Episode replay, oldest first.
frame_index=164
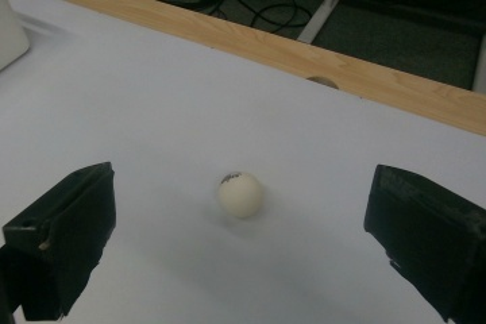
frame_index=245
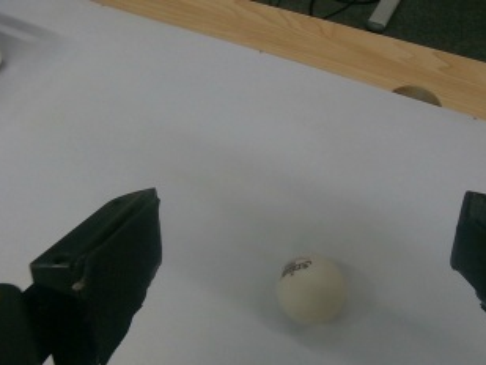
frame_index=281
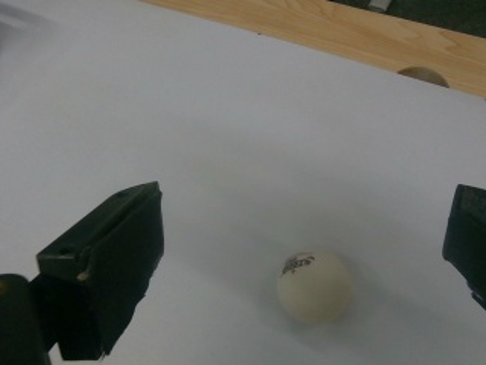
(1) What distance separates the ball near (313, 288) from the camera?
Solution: ~6.6 inches
